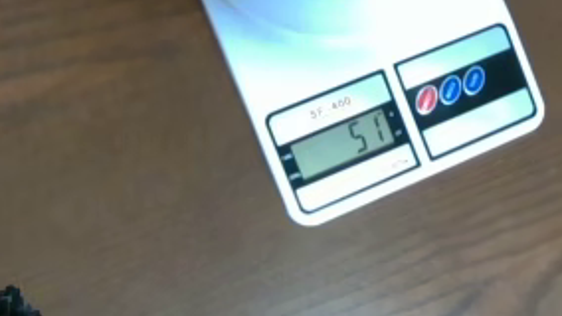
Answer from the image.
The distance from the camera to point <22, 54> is 348mm.
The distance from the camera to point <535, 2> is 363mm.
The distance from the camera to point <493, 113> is 339mm.
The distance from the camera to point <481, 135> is 339mm.
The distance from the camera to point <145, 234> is 344mm.
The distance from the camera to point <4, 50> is 348mm.
